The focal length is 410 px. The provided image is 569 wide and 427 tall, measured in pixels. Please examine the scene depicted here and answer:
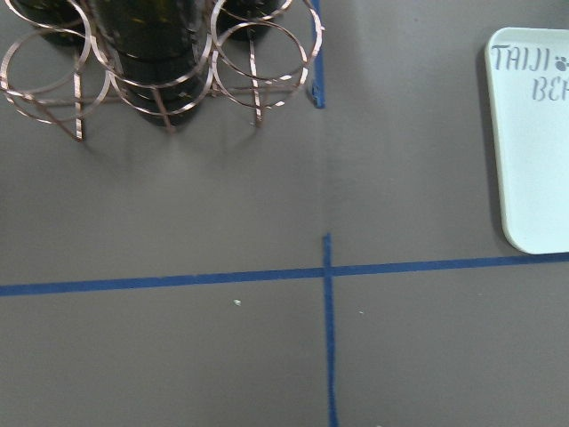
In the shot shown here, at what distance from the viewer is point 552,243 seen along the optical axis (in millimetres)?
469

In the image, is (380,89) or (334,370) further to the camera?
(380,89)

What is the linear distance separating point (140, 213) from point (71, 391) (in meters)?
0.17

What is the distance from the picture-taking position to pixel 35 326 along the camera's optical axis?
374mm

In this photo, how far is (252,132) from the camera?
43.0 cm

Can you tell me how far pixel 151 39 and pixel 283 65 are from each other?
194 mm

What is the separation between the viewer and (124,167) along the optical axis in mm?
404

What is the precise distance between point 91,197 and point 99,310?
10.6 cm

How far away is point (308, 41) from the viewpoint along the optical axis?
453mm

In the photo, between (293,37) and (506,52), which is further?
(506,52)

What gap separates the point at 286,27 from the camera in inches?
17.76

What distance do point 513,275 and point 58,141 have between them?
495 mm

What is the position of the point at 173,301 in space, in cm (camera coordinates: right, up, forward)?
(-10.6, -8.2, 39.6)

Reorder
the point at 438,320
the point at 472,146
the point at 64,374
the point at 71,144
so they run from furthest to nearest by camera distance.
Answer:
the point at 472,146
the point at 438,320
the point at 71,144
the point at 64,374

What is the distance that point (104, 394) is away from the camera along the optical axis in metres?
0.38

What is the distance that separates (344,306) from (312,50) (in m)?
0.27

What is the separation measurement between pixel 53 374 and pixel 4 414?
5.1 cm

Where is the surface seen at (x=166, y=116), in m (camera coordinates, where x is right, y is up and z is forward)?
(-0.107, 0.090, 0.375)

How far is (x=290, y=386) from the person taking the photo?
40.4cm

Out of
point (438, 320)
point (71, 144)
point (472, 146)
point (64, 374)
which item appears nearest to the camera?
point (64, 374)

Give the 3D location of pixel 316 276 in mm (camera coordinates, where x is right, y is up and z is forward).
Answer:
(32, -61, 422)

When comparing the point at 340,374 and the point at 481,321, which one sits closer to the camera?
the point at 340,374

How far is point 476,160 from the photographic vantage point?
0.47m
